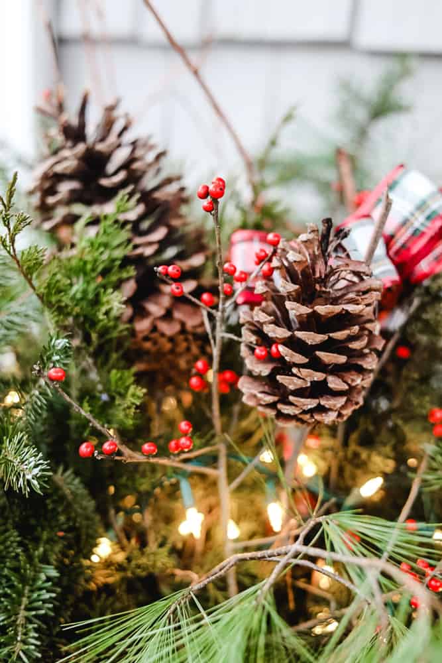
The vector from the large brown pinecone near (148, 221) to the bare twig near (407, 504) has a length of 19.2 centimeters.
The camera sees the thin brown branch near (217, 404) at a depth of 36.3 centimeters.
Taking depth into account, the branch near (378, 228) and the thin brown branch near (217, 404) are 11.0 centimeters apart.
